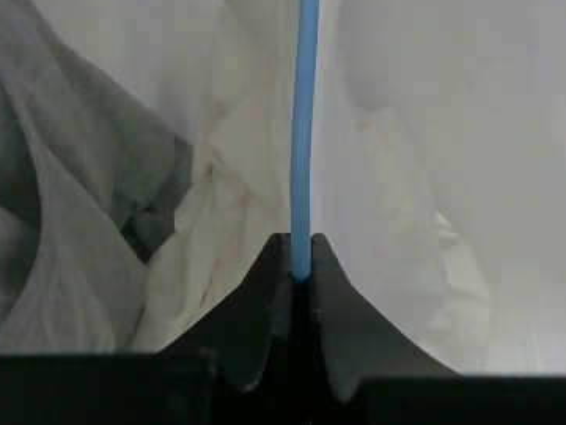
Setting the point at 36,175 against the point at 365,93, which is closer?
the point at 36,175

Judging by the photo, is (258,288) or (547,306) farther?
(547,306)

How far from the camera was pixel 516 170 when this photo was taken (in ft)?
1.685

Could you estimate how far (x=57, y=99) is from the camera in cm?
34.1

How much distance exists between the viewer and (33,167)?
1.021 feet

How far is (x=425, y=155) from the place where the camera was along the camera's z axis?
522 millimetres

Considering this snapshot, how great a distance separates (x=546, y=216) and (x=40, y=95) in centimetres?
39.7

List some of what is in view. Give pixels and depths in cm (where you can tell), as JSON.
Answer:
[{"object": "grey garment", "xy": [21, 186], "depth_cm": 30.7}, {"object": "thin light blue hanger", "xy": [308, 29]}]

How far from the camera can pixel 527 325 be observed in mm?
490

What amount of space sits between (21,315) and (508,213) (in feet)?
1.276

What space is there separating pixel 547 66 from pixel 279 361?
52.7 cm

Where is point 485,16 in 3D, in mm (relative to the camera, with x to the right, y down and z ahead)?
(183, -177, 541)

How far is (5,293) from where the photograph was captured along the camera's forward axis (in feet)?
0.886

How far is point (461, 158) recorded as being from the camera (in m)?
0.519

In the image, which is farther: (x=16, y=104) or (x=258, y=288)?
(x=16, y=104)

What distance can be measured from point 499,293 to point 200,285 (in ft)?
0.790

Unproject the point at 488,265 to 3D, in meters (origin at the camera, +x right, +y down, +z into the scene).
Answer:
(0.168, 0.043, 0.502)

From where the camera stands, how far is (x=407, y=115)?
1.738 ft
